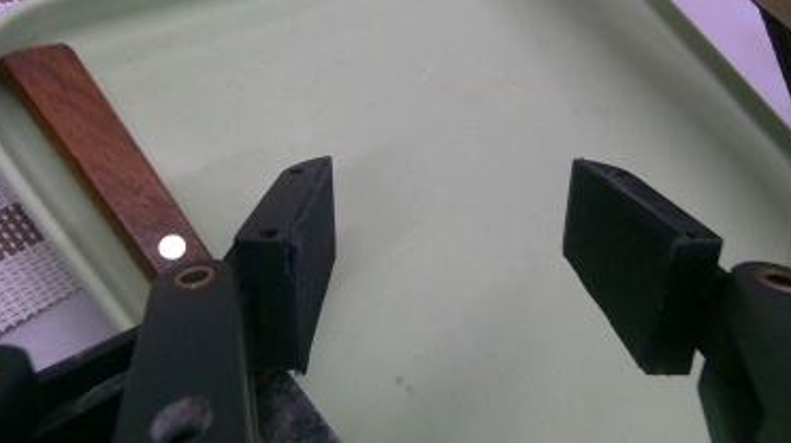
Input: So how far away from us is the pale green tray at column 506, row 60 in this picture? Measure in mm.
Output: That's 221 mm.
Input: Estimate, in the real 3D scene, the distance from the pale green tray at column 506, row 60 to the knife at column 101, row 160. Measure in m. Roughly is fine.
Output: About 0.17 m.
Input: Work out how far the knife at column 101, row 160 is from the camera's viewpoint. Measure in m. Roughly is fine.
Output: About 0.11 m.
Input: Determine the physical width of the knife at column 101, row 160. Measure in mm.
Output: That'd be about 14 mm.
